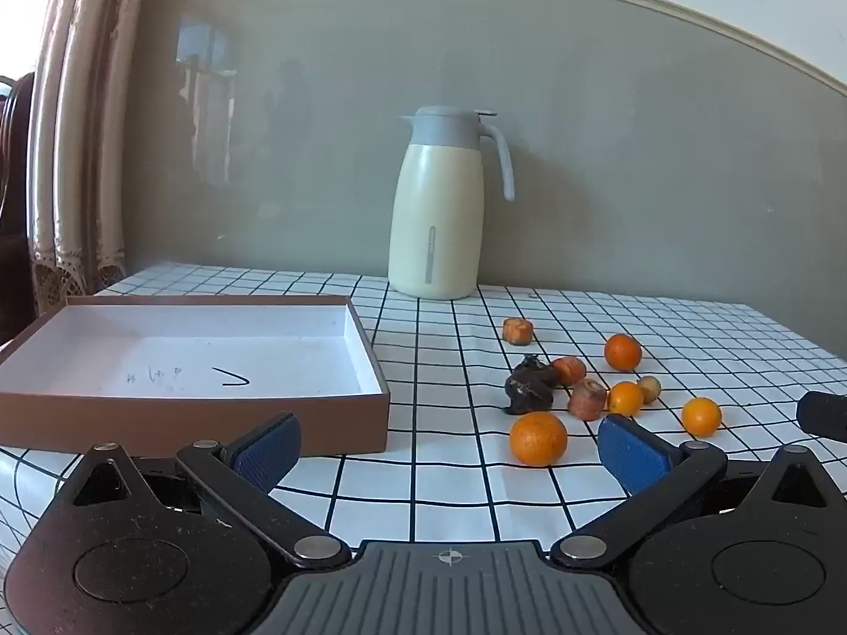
<question>Locate the orange located at (536, 440) first; is the shallow brown box located at (149, 374) on its left or right side in the image?</question>
<answer>Left</answer>
<question>How must the cream thermos jug located at (439, 202) translate in the camera frame (left/right, up/down, forward/back) to arrive where the shallow brown box located at (149, 374) is?</question>
<answer>25.6 cm to the left, 20.6 cm down, 26.9 cm back</answer>
<question>With the orange located at (536, 440) as the reference, is the cream thermos jug down or up on screen?</question>
<answer>Up</answer>
<question>From the camera's point of view, does the cream thermos jug need to move closer or farther to get to the orange located at (536, 440)?</question>
<answer>Closer</answer>
<question>width of the orange located at (536, 440) more than 6 cm? Answer yes or no.</question>
<answer>No</answer>
